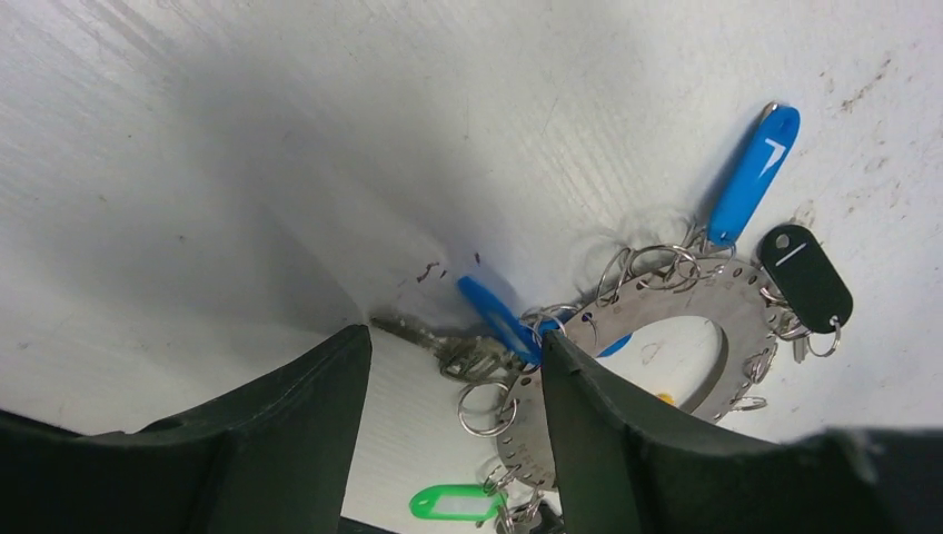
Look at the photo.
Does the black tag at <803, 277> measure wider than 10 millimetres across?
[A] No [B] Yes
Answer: B
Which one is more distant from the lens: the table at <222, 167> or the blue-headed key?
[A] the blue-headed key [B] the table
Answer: A
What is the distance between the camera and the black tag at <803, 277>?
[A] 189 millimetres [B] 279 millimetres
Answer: A
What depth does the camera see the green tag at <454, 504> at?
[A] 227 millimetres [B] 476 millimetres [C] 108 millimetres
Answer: A
